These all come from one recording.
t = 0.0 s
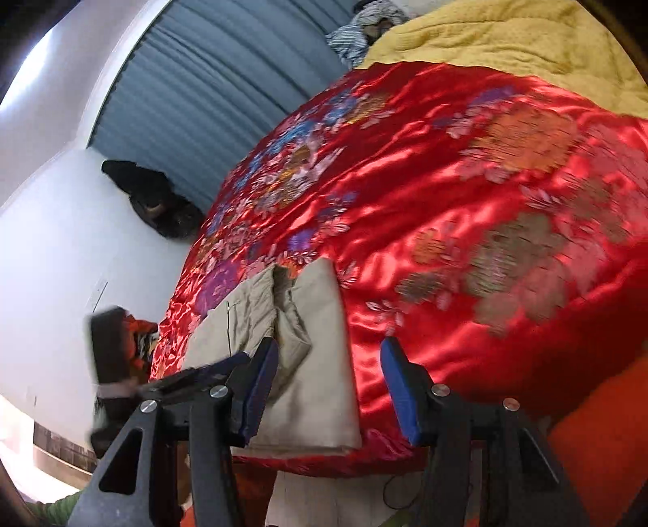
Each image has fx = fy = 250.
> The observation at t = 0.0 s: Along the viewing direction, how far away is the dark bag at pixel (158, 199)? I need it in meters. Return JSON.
{"result_m": 2.08}
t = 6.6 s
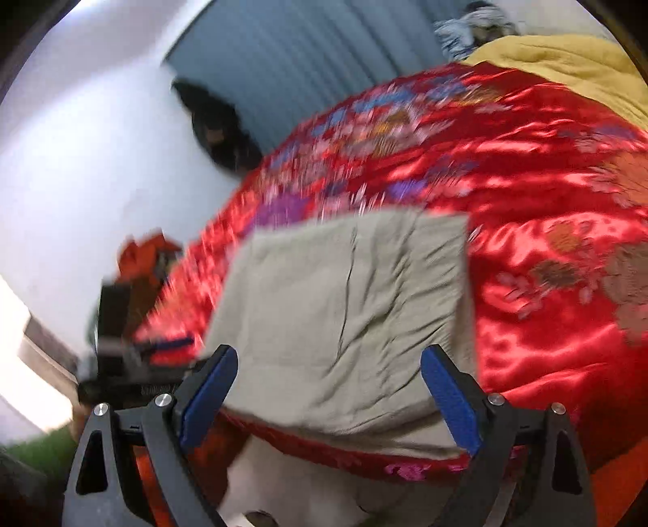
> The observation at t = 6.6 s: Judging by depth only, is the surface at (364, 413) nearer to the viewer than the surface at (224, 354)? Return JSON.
{"result": false}
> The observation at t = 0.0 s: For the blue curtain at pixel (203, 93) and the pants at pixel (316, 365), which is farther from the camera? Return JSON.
{"result": "blue curtain"}
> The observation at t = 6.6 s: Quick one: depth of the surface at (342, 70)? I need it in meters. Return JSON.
{"result_m": 1.76}
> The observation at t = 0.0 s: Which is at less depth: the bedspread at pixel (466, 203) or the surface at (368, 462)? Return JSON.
{"result": "surface at (368, 462)"}
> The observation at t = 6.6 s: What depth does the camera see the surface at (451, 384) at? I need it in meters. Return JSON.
{"result_m": 0.08}
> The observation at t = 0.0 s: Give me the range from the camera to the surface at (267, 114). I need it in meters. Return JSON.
{"result_m": 2.03}
